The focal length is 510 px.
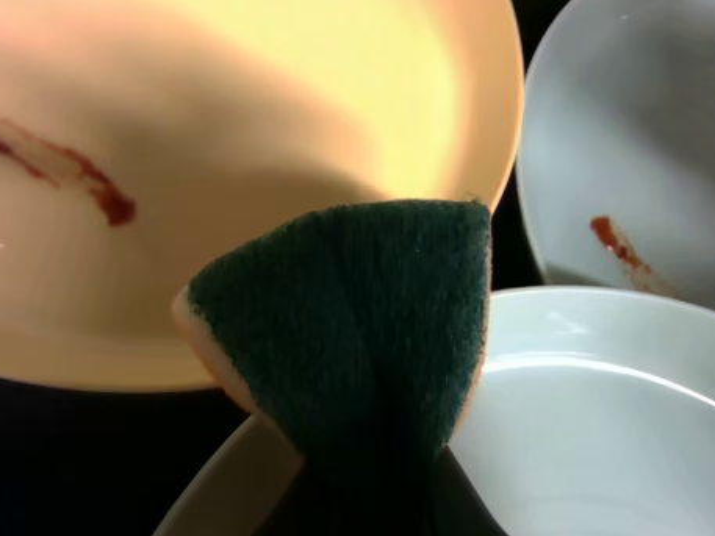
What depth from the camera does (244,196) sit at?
0.13m

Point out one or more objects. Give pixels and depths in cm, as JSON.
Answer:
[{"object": "green sponge", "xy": [343, 325], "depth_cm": 7.3}]

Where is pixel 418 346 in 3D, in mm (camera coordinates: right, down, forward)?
(9, 11, 70)

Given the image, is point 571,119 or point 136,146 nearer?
point 136,146

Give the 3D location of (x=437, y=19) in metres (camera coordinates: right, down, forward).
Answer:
(0.024, -0.076, 0.154)

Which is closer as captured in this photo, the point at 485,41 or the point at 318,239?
the point at 318,239

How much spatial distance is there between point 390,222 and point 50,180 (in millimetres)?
88

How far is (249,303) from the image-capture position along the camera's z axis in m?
0.07

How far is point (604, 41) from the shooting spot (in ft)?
0.55

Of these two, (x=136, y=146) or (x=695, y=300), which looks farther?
(x=695, y=300)

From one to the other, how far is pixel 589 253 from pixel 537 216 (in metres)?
0.02

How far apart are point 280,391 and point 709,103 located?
0.637ft

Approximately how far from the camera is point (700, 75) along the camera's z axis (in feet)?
0.59

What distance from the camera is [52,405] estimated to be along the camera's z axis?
10.8 cm

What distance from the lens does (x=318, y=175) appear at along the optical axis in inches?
5.45

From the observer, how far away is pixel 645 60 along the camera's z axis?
6.90 inches

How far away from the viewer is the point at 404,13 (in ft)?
0.51

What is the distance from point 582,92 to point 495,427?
0.11 m
